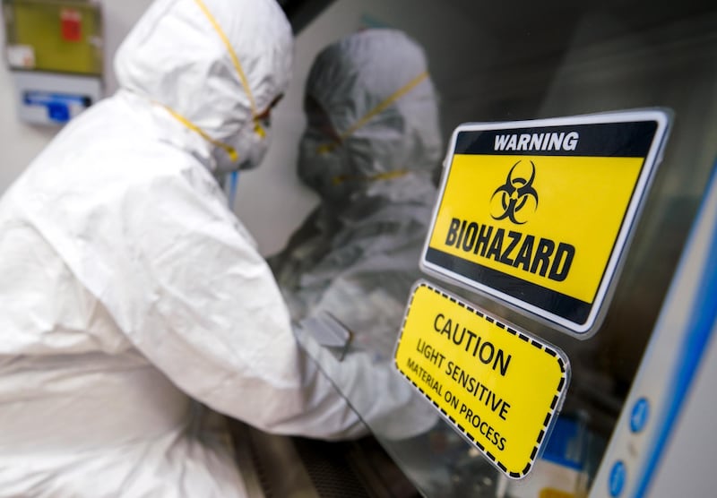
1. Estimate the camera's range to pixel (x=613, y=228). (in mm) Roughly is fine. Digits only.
345
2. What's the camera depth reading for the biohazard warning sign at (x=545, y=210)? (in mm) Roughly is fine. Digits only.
380
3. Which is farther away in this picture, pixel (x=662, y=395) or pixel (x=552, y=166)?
pixel (x=552, y=166)
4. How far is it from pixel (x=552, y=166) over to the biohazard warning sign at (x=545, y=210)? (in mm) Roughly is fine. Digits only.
34
